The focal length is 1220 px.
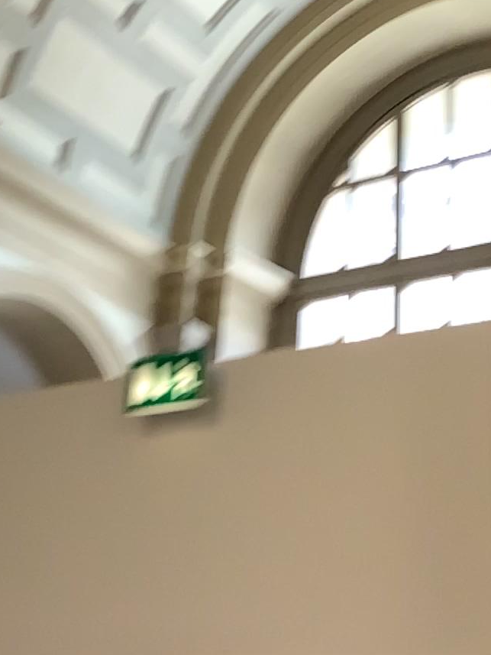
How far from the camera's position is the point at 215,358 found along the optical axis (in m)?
4.80

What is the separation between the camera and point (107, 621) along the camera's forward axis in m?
4.69

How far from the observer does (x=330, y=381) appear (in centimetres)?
444

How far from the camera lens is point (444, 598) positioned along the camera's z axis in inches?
155

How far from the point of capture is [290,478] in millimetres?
4411

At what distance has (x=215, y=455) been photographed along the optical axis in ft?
15.2
